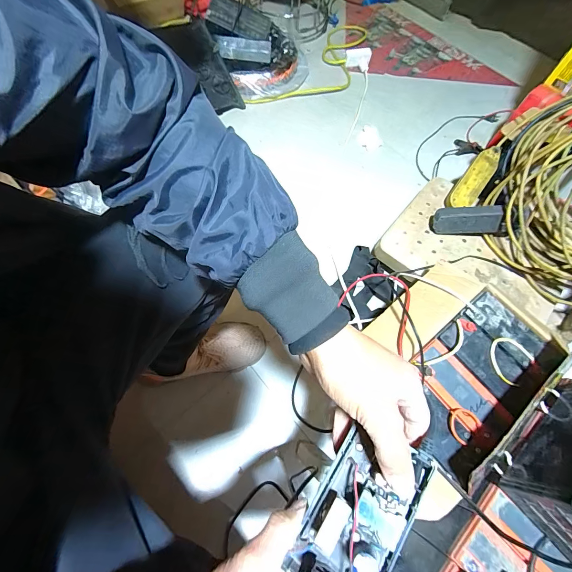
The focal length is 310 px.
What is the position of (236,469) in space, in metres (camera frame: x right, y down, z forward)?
(-0.102, 0.375, 0.627)

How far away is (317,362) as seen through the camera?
24.4 centimetres

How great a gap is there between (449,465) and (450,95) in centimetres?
123.5

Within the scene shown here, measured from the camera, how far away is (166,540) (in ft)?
1.23

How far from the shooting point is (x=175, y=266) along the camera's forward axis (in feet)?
1.03

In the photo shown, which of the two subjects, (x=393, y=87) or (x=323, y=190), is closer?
(x=323, y=190)

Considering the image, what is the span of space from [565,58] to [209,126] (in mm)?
1057

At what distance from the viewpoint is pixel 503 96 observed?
1134 mm

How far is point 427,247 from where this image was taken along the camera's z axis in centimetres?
75.1

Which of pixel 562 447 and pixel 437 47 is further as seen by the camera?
pixel 437 47

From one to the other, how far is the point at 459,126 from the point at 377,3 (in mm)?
754

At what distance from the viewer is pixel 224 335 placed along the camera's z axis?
682mm

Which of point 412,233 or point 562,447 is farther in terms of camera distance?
point 412,233

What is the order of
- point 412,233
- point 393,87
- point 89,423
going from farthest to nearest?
point 393,87
point 412,233
point 89,423

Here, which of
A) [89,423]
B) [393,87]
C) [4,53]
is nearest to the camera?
[4,53]

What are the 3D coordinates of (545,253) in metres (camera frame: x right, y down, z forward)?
(0.601, -0.076, 0.709)

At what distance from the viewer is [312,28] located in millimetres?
1210

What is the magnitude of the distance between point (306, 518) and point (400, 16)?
5.807 feet

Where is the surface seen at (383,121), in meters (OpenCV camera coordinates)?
(0.333, -0.562, 1.048)

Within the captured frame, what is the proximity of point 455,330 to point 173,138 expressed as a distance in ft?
1.79

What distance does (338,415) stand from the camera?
30.2 centimetres

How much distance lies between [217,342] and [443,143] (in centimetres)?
99.2

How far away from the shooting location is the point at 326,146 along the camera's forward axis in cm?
103.5
